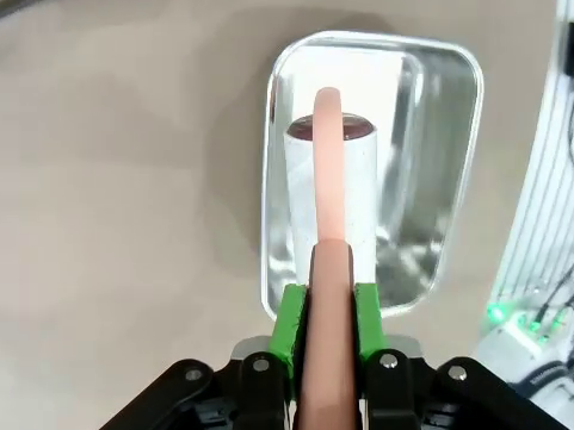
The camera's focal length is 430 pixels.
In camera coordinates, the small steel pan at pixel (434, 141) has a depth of 27.4 centimetres.
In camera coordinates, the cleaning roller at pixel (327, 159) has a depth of 16.1 centimetres.
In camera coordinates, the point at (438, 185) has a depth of 27.8 centimetres.
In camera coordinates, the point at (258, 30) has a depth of 24.0 centimetres.
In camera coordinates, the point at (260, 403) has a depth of 9.5 centimetres.
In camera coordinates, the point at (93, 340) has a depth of 31.4 centimetres.
